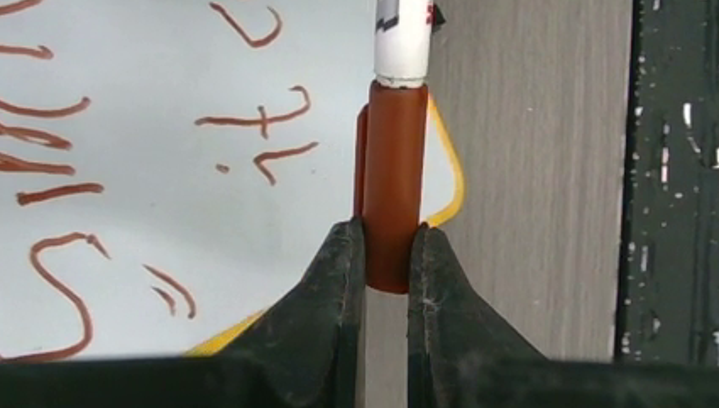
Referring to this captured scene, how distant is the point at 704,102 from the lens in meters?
0.427

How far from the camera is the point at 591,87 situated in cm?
43.1

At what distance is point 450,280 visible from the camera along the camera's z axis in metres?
0.110

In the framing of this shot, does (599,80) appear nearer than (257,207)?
No

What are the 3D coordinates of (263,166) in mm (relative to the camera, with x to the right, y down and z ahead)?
(-42, -17, 323)

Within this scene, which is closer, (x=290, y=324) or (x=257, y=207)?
(x=290, y=324)

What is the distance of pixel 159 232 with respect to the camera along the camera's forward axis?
0.283 meters

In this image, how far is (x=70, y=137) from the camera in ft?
0.882

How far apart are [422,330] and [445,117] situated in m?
0.355

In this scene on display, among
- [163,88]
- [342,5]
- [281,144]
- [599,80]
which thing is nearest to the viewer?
[163,88]

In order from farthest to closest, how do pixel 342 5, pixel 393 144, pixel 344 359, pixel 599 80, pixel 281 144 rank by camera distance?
pixel 599 80 > pixel 342 5 > pixel 281 144 > pixel 393 144 > pixel 344 359

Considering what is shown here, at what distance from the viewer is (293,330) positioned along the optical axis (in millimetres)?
91

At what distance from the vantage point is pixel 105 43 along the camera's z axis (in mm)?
288

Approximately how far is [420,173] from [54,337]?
0.165 metres

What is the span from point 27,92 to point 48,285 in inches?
2.72

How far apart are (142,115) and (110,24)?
3.9 cm

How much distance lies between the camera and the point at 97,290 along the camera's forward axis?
0.262 metres

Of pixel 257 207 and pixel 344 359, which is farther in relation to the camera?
pixel 257 207

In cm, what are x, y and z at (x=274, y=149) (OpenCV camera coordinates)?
(-3.8, -2.5, 33.0)

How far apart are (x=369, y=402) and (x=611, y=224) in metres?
0.391

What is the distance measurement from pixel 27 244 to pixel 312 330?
19.1 centimetres

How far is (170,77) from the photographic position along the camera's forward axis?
30.4cm

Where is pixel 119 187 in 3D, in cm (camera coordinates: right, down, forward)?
(-8.9, -0.7, 27.7)
